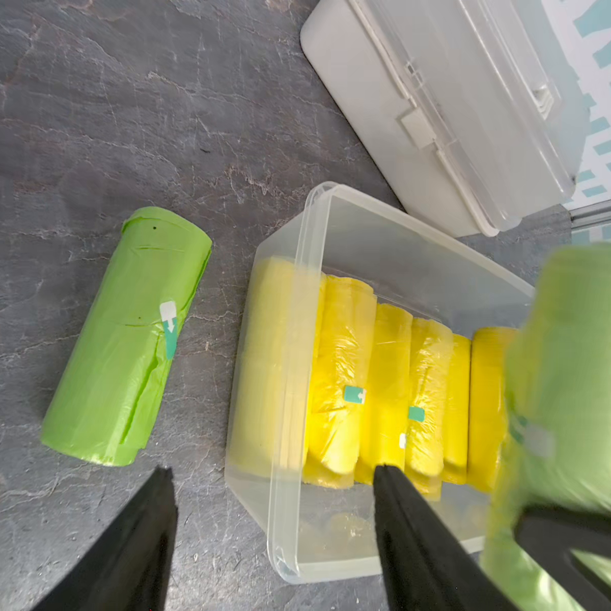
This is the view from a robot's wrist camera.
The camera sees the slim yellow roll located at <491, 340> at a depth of 32.1 cm.
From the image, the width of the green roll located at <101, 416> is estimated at 4.7 cm.
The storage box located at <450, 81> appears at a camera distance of 26.8 cm.
